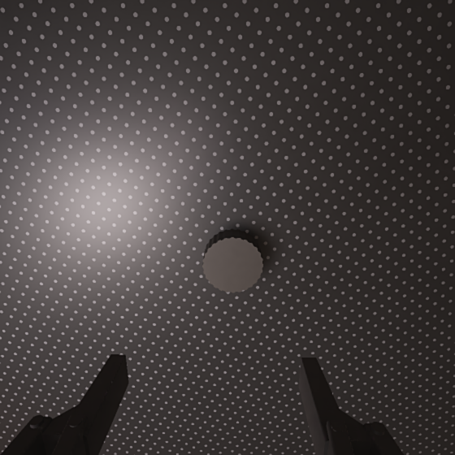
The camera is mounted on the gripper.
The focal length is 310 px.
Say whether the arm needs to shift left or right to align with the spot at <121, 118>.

Left

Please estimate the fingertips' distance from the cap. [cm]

12.8 centimetres

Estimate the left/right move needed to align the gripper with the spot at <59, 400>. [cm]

Left: 18.9 centimetres

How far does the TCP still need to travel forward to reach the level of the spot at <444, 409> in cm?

15.9 centimetres

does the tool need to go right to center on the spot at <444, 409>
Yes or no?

Yes

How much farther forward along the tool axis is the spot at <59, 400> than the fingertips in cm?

15.1 centimetres

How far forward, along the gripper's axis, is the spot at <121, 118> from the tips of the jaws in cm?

14.5 centimetres

